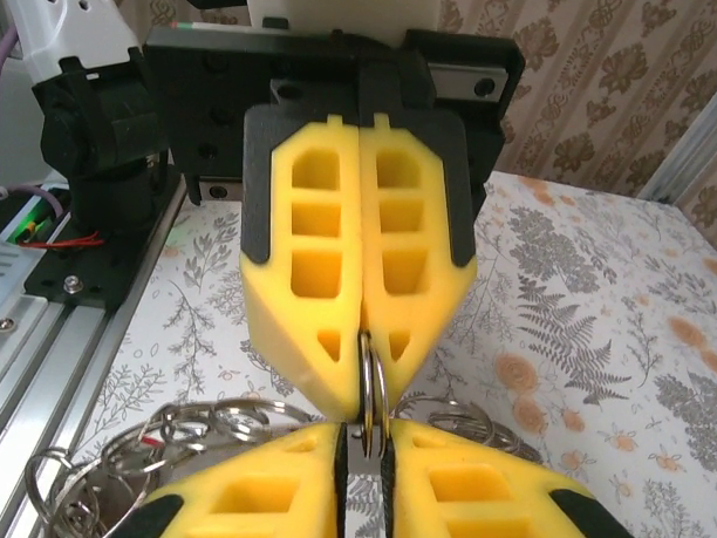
Which is at a greater distance from the camera, pixel column 667, row 285 or pixel column 425, row 137?

pixel column 667, row 285

Please report the distance between the lens and pixel column 177, row 122. I need it in cm. Round it.

12 centimeters

What's the depth of pixel column 585, row 144 in this frame? I need it in cm. Round it.

73 centimeters

